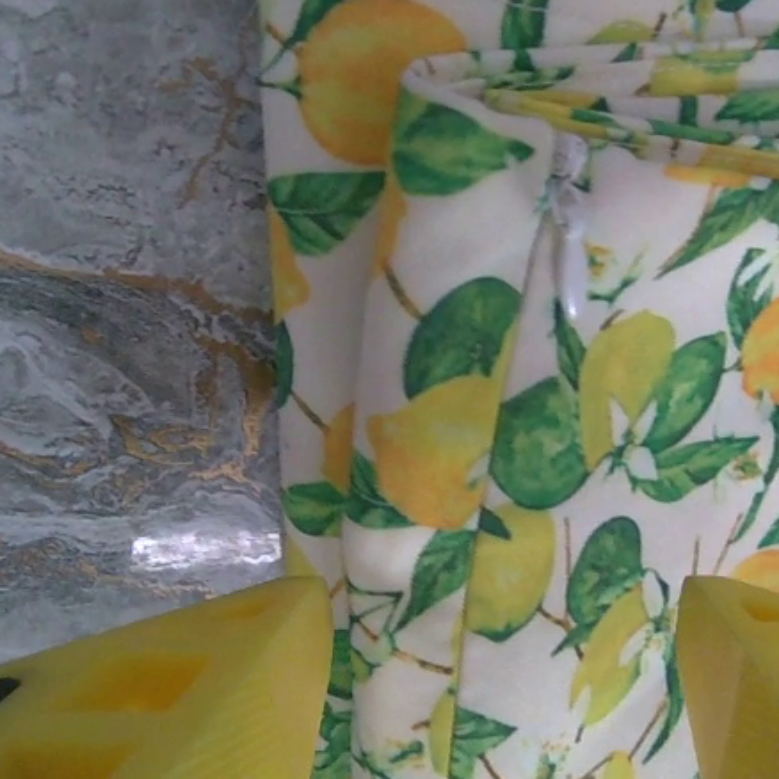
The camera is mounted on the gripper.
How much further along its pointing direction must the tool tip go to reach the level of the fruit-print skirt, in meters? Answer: 0.034
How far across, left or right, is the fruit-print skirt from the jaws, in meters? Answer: right 0.023
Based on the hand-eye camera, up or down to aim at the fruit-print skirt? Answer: up
